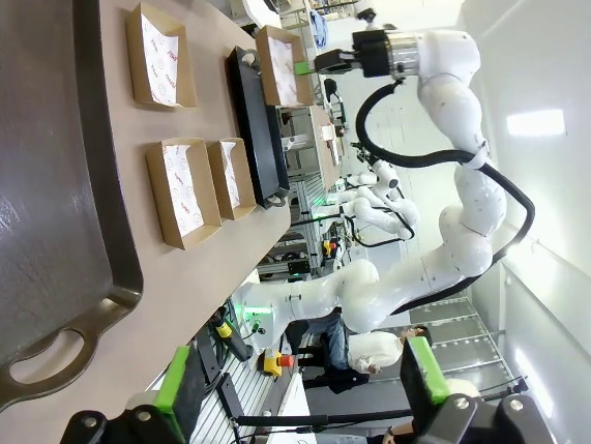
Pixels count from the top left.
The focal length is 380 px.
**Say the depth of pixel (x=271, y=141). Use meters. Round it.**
1.04 m

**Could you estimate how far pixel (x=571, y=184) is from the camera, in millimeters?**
2315 mm

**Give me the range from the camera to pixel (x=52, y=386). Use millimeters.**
214 mm

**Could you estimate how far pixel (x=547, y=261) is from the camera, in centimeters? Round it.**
281 cm

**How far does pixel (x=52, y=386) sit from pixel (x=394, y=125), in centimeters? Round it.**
489 cm

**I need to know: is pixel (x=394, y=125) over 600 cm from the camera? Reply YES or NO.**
NO

